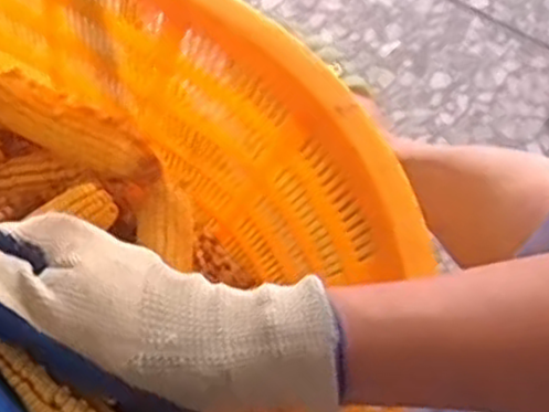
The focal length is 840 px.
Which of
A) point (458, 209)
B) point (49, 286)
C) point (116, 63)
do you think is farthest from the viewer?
point (116, 63)

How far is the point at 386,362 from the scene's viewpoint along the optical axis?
309mm

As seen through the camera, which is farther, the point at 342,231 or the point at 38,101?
the point at 38,101

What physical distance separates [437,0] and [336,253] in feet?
1.483

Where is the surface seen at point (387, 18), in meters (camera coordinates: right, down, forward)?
(0.121, -0.202, 0.914)

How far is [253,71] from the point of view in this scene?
0.545 meters

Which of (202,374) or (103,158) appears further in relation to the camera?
(103,158)

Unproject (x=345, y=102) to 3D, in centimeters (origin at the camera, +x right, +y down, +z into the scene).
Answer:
(4.3, -6.3, 51.8)

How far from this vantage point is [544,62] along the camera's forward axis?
92.6cm

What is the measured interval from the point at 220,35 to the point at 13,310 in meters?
0.298

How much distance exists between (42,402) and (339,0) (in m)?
0.700

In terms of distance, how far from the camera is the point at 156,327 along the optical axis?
0.952 feet

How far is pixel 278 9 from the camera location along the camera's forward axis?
905 mm

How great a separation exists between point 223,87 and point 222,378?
12.69 inches

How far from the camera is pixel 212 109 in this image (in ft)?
2.033

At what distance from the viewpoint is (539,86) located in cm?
91.8

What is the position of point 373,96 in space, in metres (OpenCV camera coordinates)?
(0.100, -0.111, 0.864)

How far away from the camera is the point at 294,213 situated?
2.046ft

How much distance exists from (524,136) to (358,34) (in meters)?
0.201

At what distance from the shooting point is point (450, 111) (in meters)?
0.888

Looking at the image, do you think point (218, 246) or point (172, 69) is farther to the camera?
point (218, 246)

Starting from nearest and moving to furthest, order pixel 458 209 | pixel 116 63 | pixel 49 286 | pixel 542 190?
pixel 49 286
pixel 542 190
pixel 458 209
pixel 116 63

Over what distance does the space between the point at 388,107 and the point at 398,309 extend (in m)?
0.591
